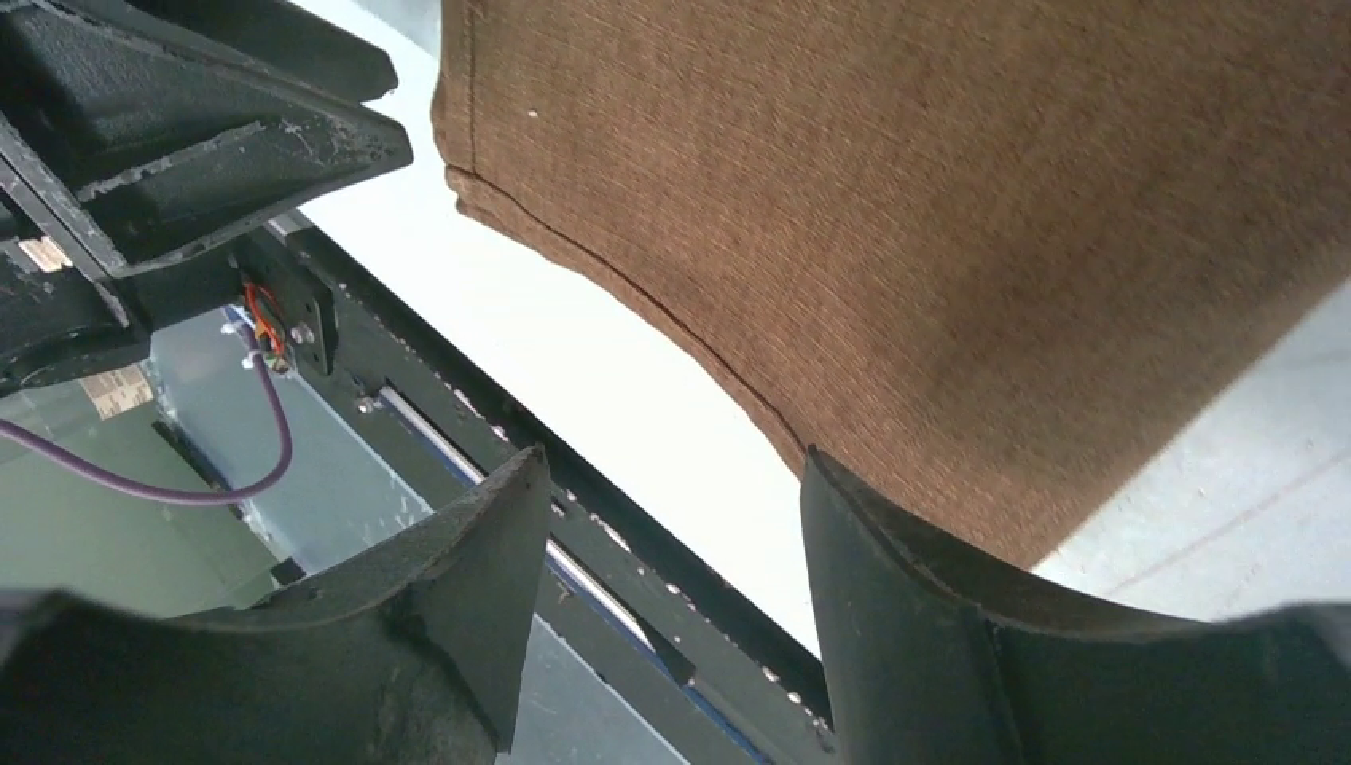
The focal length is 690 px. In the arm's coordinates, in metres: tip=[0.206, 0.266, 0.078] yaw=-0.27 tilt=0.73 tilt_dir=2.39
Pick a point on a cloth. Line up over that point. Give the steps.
Cloth: pixel (969, 215)
Spot straight below the gripper: (807, 352)
Gap right in the image: about 0.034 m
Gap up in the image: about 0.046 m
Image right, in the arm's axes = (cos(yaw), sin(yaw)) = (cos(-0.27), sin(-0.27)) = (0.964, -0.267)
Image up, in the arm's axes = (-sin(yaw), cos(yaw)) = (0.267, 0.964)
Move = gap right * image right + gap up * image up = 0.034 * (0.964, -0.267) + 0.046 * (0.267, 0.964) = (0.045, 0.035) m
New position = tip + move = (0.206, 0.266) + (0.045, 0.035) = (0.251, 0.301) m
Length of the move = sqrt(0.045^2 + 0.035^2) = 0.057 m
Lined up before the move (within 0.02 m)? 0.057 >= 0.02, so no
